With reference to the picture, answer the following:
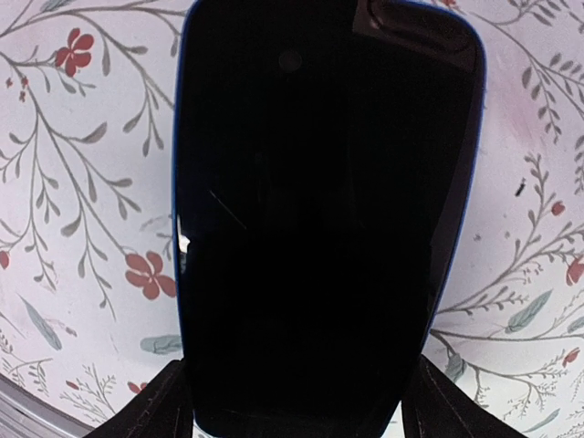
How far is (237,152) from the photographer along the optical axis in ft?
0.24

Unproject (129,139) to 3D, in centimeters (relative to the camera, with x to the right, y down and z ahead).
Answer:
(-4.5, -2.2, 7.6)

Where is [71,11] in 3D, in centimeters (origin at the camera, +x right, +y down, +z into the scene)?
(-6.8, -6.3, 6.3)

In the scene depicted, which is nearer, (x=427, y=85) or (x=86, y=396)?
(x=427, y=85)

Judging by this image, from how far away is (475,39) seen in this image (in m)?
0.06

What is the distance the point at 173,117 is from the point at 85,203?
0.04 meters

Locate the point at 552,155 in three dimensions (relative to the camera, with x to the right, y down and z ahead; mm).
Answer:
(81, -19, 72)

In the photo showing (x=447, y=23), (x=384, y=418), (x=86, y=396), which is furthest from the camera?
(x=86, y=396)

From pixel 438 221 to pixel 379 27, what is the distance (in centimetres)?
5.1

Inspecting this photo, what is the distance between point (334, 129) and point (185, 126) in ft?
0.12

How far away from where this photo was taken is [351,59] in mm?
65

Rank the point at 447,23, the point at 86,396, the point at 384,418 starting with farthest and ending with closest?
the point at 86,396, the point at 384,418, the point at 447,23

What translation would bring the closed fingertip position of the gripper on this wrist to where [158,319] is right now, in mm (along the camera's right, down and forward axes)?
(-47, -18, 1)

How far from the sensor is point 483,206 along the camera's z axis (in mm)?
78

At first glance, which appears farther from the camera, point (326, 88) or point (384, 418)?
point (384, 418)

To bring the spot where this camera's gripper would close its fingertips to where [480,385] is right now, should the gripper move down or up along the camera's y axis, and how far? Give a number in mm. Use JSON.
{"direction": "down", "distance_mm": 18}

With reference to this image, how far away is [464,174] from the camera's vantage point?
74 mm

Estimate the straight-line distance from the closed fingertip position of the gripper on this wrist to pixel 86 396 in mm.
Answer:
113

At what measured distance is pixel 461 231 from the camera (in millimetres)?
81

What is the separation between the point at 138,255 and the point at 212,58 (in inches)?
2.38

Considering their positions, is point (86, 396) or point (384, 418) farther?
point (86, 396)

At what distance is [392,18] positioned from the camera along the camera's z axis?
62 millimetres

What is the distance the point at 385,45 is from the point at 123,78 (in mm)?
69

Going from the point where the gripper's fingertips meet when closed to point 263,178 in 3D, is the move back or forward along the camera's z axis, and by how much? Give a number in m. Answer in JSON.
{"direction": "back", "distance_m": 0.020}

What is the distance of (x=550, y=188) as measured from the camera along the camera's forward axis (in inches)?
2.98

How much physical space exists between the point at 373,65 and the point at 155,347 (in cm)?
11.2

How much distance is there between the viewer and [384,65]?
0.07 meters
